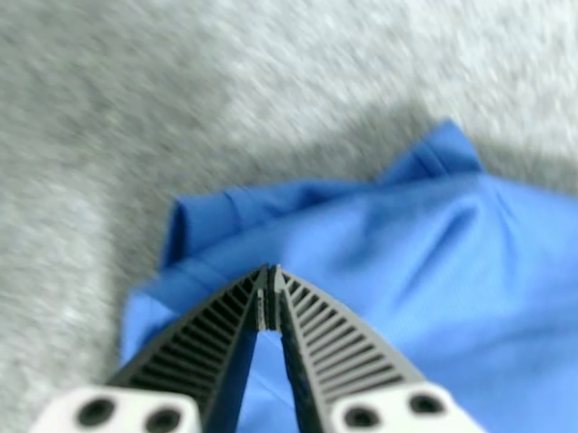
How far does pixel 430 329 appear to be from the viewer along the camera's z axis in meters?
0.160

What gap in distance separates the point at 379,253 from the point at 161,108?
97mm

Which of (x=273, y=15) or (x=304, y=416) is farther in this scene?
(x=273, y=15)

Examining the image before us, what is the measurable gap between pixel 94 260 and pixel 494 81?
0.562 feet

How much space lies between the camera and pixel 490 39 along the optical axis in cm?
16.0

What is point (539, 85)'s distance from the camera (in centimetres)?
16.4

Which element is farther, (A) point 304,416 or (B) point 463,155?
(B) point 463,155

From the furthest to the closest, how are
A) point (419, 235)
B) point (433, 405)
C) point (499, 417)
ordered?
point (499, 417) > point (419, 235) > point (433, 405)

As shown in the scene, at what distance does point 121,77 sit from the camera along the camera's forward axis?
0.498 ft

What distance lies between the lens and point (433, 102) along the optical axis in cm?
16.2

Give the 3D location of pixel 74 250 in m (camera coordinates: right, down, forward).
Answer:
(-0.082, 0.013, 0.158)

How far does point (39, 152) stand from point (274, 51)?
95 millimetres

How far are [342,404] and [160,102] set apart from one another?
0.125 m

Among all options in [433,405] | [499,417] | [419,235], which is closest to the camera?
[433,405]

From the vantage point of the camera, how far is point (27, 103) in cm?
15.1

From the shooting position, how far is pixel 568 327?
0.169 meters

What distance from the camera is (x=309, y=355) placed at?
0.288 feet

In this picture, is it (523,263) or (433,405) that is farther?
(523,263)

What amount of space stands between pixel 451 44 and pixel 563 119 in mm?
56

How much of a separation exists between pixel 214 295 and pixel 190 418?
4.4 centimetres

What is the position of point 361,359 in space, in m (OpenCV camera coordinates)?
(0.015, 0.030, 0.087)

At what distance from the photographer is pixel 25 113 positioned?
151 millimetres

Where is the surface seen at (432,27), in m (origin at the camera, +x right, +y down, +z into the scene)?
(0.055, -0.072, 0.158)
